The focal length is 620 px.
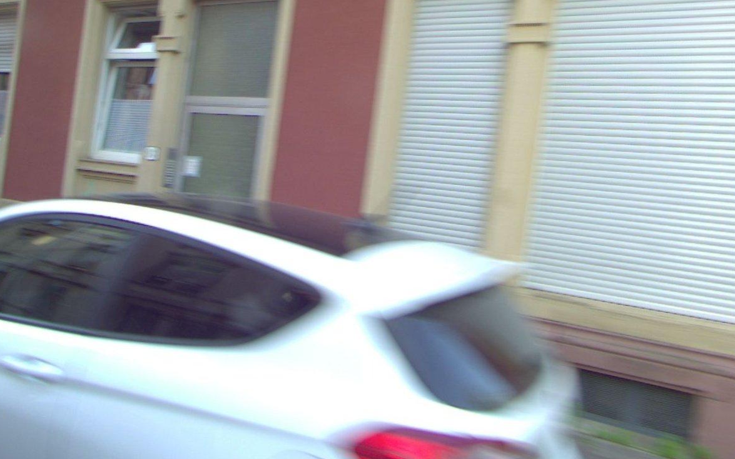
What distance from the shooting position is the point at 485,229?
5413 mm

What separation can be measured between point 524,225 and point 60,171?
576cm

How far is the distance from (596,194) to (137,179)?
485 cm

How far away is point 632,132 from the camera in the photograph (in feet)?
16.7

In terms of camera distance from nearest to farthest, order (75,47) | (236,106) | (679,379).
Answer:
(679,379), (236,106), (75,47)

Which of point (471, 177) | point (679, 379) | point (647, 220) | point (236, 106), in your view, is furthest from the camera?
point (236, 106)

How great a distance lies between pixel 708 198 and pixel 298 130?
3495 mm

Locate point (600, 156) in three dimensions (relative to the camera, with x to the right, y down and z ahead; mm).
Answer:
(1843, -565, 5172)

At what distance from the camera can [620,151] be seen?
16.8 feet

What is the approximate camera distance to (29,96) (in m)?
7.82

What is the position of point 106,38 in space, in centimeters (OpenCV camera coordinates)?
(-336, -237, 755)

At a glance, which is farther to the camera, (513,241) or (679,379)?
(513,241)

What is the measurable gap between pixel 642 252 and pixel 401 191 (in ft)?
6.63

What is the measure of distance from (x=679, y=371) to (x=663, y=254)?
2.75 feet

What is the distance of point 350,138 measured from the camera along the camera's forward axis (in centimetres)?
586

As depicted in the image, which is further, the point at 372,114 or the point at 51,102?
the point at 51,102

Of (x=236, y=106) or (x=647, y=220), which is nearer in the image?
(x=647, y=220)

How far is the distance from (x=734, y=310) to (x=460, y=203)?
213 centimetres

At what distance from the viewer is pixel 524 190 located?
5.23m

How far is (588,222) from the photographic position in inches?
205

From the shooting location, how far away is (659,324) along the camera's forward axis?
4.77m

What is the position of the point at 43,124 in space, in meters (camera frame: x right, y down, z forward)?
(-4.29, -1.34, 7.72)

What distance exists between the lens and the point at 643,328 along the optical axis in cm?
483
